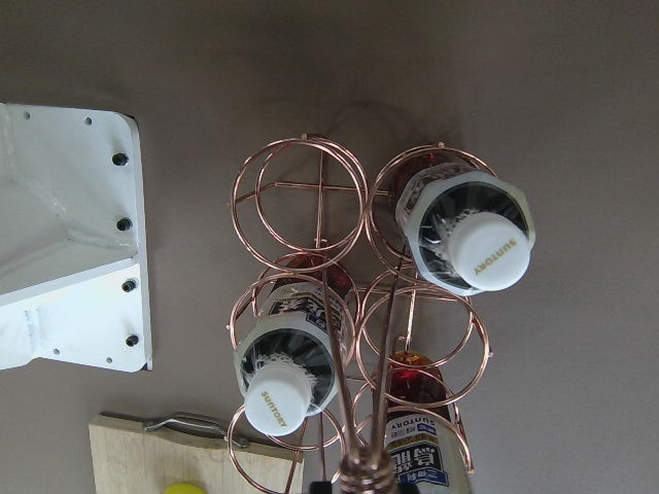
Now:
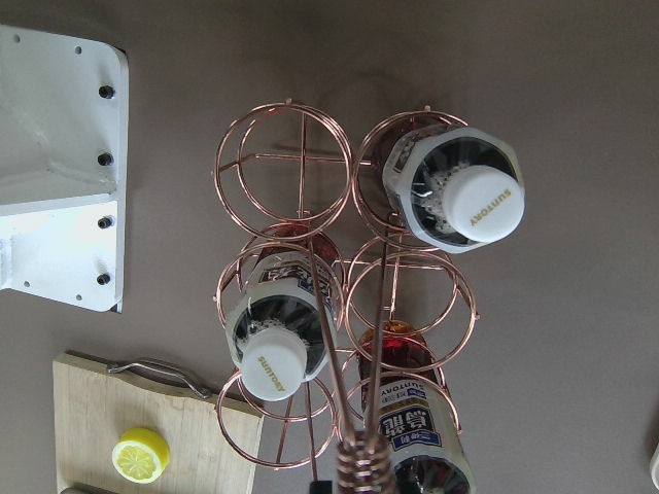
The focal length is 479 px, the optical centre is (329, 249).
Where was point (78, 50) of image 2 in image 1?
[88, 121]
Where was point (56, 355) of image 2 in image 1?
[91, 418]
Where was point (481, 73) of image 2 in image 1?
[489, 103]
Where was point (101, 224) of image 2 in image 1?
[125, 288]
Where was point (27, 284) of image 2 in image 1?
[57, 351]
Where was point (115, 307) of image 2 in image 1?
[146, 365]
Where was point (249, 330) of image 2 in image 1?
moved
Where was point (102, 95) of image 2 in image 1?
[115, 162]
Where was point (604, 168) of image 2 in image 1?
[624, 183]
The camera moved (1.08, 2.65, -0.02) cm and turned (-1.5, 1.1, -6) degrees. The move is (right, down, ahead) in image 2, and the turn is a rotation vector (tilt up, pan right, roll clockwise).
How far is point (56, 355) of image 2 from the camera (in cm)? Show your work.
In image 1: (91, 418)
Lens distortion: small
Corrected for the turn = (91, 418) rotated by (1.5, -1.1, 6) degrees = (66, 379)
Parallax in y = 379 - 355 = 24 px
Pixels from centre = 379 - 249 = 130 px
Depth = (focal length * move down - pixels from centre * move ahead) / parallax = (479 * 2.65 - 130 * (-0.02)) / 24 = (1269.35 - (-2.6)) / 24 = 1271.95 / 24 = 53.0 cm
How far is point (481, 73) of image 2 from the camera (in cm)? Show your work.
In image 1: (489, 103)
Lens distortion: small
Corrected for the turn = (489, 103) rotated by (1.5, -1.1, 6) degrees = (495, 107)
Parallax in y = 107 - 73 = 34 px
Pixels from centre = 107 - 249 = -142 px
Depth = (focal length * move down - pixels from centre * move ahead) / parallax = (479 * 2.65 - (-142) * (-0.02)) / 34 = (1269.35 - 2.84) / 34 = 1266.51 / 34 = 37.3 cm
